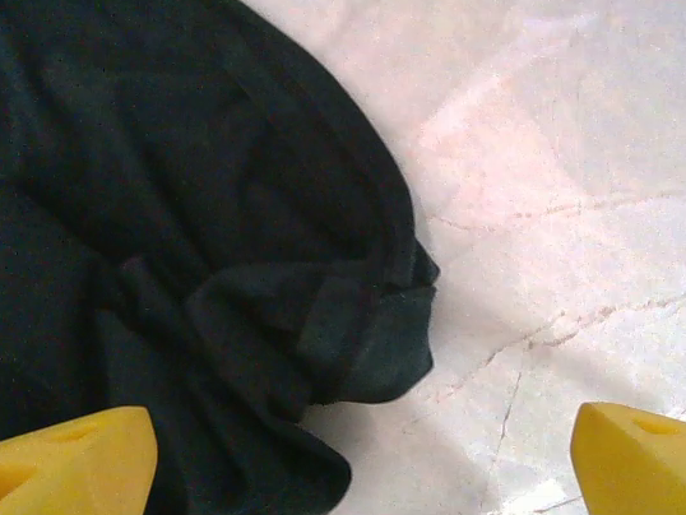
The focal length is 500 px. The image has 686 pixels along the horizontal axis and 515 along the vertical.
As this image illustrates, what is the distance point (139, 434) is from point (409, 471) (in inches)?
6.54

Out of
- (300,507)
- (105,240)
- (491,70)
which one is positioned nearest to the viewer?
(300,507)

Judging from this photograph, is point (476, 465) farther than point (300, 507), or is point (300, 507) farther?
point (476, 465)

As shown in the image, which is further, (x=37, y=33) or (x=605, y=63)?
(x=37, y=33)

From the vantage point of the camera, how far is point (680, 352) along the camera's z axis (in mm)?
199

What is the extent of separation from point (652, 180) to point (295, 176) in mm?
153

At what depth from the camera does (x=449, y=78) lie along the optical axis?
0.221 meters

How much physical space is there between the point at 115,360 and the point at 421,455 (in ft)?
0.453

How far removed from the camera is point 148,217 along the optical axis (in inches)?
9.70

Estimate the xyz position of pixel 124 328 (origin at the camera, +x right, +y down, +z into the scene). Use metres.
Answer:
(-0.094, 0.030, 0.217)

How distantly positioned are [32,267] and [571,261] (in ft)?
0.768

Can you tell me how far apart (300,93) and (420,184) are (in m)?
0.071

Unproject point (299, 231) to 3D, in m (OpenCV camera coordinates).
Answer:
(-0.020, -0.012, 0.231)

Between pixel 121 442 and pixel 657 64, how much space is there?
0.230 metres

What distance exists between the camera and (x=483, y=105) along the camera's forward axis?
21.7 cm

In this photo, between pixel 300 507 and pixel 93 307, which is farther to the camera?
pixel 93 307

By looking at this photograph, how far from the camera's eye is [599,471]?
8.4cm

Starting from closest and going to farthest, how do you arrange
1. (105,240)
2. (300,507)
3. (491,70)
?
(300,507), (491,70), (105,240)

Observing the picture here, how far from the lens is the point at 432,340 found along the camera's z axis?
22.5 cm

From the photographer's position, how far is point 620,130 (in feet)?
0.666

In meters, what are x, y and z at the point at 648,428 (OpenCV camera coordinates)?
(0.048, 0.027, 0.078)

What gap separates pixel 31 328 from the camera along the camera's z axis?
0.209 m

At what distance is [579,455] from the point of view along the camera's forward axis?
92mm
